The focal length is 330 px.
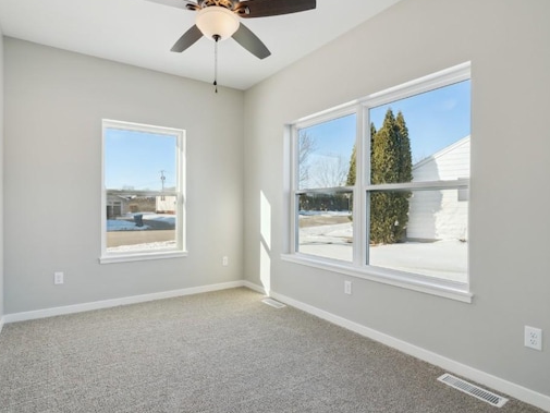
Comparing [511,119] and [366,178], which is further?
[366,178]

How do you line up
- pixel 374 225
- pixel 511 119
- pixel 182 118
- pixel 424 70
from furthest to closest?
pixel 182 118, pixel 374 225, pixel 424 70, pixel 511 119

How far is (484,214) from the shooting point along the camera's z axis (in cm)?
233

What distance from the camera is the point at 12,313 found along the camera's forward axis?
316 cm

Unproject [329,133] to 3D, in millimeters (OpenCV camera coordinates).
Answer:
(590, -807, 3740)

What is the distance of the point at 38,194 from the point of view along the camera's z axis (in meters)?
3.29

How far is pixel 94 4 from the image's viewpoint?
269 centimetres

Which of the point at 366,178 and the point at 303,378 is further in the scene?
the point at 366,178

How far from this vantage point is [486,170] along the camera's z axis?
2316mm

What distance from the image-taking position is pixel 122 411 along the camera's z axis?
1.88 m

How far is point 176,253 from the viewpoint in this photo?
4218mm

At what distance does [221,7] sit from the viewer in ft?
6.95

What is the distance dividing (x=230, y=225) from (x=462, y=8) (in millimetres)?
3433

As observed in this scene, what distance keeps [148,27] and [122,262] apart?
2.52 meters

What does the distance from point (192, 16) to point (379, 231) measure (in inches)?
102

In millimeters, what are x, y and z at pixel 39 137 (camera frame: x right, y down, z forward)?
(-2437, -709, 3286)

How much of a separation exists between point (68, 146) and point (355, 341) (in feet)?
11.4

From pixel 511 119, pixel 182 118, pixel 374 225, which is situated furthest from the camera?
pixel 182 118

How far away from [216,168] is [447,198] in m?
2.90

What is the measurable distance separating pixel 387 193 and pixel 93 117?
10.5ft

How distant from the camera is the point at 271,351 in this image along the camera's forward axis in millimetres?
2727

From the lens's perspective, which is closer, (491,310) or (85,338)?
(491,310)

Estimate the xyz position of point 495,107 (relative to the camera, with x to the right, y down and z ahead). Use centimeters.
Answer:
(141, -64, 227)
